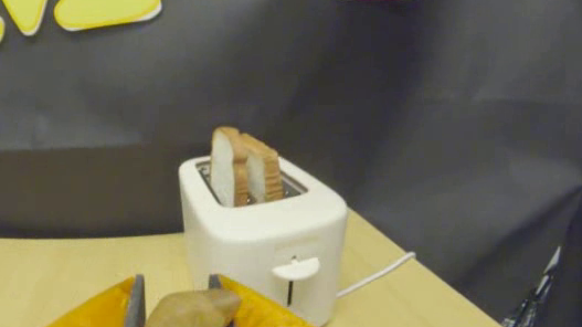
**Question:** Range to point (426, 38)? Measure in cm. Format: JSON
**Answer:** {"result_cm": 46.0}

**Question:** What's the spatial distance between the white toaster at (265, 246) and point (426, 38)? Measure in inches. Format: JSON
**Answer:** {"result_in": 15.6}

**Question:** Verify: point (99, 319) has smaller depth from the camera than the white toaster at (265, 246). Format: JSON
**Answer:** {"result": true}

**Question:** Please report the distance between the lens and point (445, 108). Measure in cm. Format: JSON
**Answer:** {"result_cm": 50.2}

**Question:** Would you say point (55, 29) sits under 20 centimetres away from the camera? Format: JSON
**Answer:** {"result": false}

